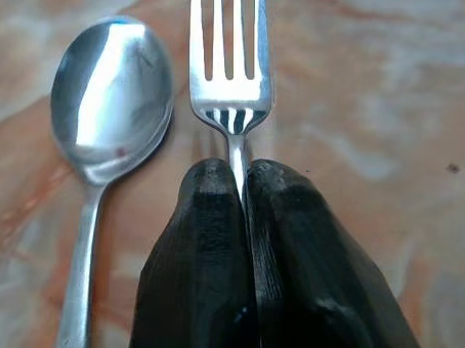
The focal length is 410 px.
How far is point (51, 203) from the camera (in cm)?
11.9
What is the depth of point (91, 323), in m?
0.097
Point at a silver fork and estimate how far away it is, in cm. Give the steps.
Pixel: (235, 103)
Edge pixels: (189, 87), (271, 81)
Span in the image = sqrt((271 - 189)^2 + (87 - 81)^2) = 82 px
Actual span ≈ 2.7 cm
Depth = focal length * actual span / span in the image = 410 * 2.7 / 82 = 13.5 cm
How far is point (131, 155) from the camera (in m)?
0.120
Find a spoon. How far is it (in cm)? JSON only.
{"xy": [112, 88], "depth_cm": 12.3}
